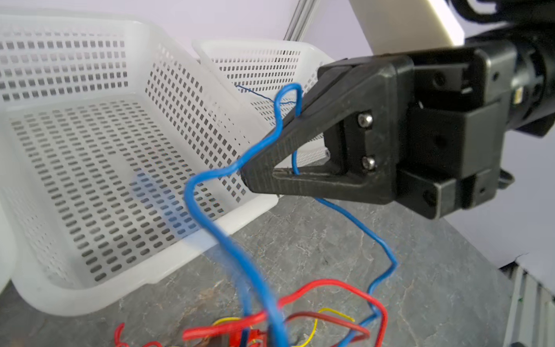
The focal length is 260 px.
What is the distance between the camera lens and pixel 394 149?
0.447 feet

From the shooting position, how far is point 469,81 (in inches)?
4.52

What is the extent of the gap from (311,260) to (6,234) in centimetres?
32.2

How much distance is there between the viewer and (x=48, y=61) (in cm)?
31.7

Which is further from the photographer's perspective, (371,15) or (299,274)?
(299,274)

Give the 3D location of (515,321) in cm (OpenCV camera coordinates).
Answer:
(39.3, 23.4, 48.5)

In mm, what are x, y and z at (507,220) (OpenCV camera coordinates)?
(466, 95, 609)

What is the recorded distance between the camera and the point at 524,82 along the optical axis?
14.3cm

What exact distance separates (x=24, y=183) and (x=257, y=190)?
0.913 ft

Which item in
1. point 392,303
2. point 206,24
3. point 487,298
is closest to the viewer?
point 392,303

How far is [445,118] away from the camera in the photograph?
0.119 meters

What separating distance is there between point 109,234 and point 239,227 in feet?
0.500

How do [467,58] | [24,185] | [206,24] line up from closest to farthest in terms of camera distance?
[467,58] < [24,185] < [206,24]

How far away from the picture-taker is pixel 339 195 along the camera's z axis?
5.67 inches

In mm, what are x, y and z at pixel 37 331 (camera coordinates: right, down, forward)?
(-202, 124, 190)

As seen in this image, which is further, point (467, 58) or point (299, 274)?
point (299, 274)

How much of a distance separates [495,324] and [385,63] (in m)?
0.520

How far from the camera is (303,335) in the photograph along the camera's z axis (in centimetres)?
29.6

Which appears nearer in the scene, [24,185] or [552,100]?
[552,100]

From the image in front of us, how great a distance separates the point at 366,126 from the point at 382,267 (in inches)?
13.77

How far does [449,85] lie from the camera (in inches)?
4.66

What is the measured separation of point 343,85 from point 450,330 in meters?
0.428

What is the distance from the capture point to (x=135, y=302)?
0.238 meters
